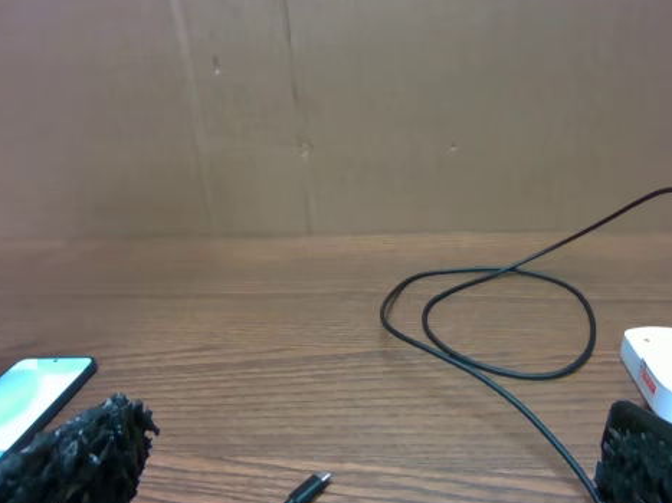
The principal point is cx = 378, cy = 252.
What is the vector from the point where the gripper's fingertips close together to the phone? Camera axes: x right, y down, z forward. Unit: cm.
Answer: (-28.2, 8.5, 26.6)
